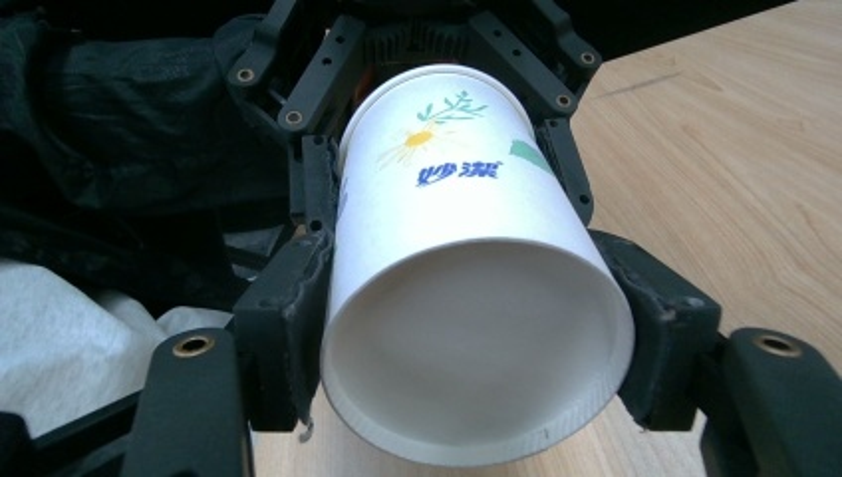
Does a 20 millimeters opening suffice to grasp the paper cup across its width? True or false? False
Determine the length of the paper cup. About 92 millimeters
